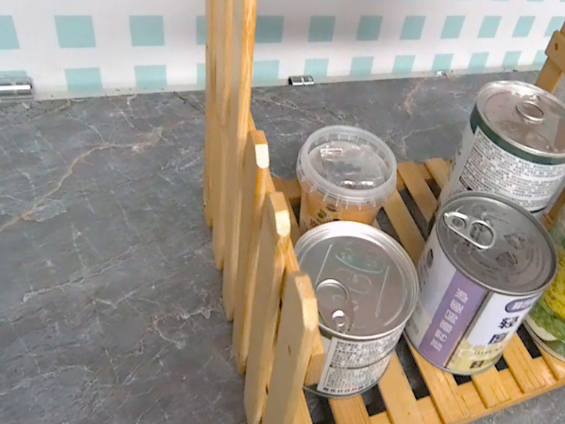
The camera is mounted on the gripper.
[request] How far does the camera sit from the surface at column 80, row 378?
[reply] Roughly 0.322 meters.
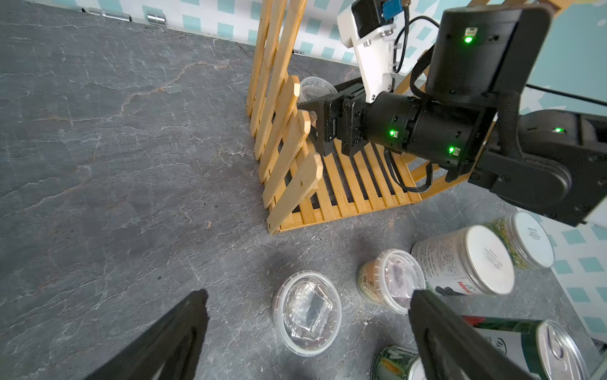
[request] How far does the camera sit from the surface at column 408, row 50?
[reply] Roughly 0.586 meters.
